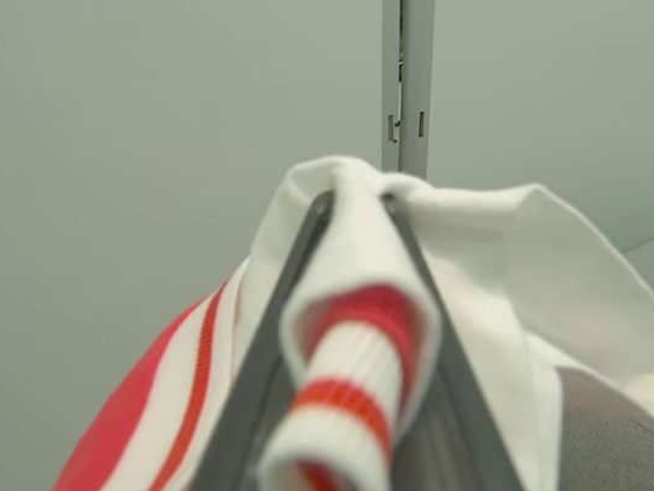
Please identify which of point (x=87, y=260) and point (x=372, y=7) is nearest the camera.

point (x=87, y=260)

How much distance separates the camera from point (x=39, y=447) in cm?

63.4 centimetres

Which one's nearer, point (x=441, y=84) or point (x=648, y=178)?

point (x=441, y=84)

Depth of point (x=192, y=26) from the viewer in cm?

56.9 centimetres

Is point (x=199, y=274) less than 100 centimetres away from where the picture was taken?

yes

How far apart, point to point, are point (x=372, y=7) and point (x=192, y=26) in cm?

23.1 centimetres

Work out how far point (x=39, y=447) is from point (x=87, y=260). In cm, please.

20.4 centimetres

